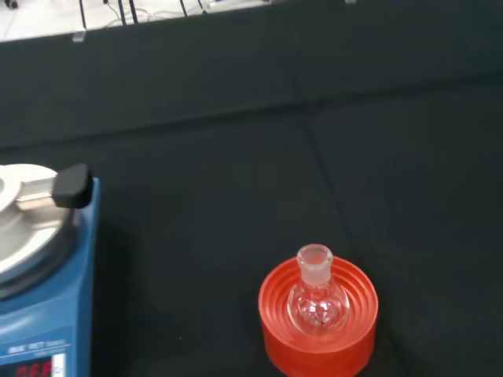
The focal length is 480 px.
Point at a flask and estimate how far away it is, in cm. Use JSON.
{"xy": [316, 301], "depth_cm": 37.4}
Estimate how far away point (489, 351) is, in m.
0.393
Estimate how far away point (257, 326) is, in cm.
42.5
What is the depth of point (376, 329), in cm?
41.4
